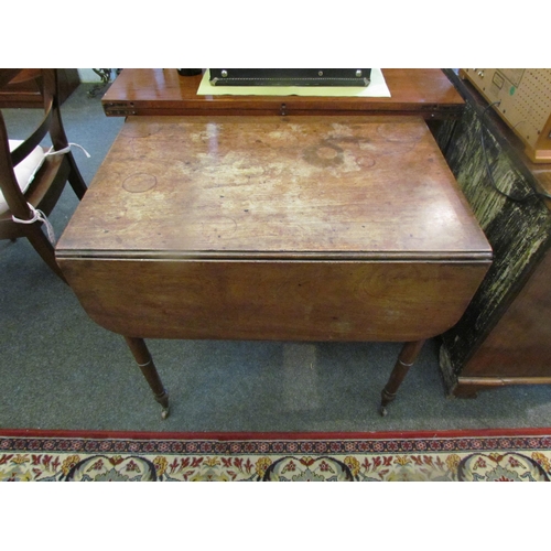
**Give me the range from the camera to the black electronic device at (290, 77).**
Looks like 134.9 cm.

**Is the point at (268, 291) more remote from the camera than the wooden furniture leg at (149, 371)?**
nope

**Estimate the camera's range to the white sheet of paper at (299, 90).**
135.8 cm or so.

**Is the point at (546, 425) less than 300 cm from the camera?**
yep

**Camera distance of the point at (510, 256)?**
Its depth is about 123.0 cm.

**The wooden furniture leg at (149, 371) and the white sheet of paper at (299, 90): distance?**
I get 88.6 cm.

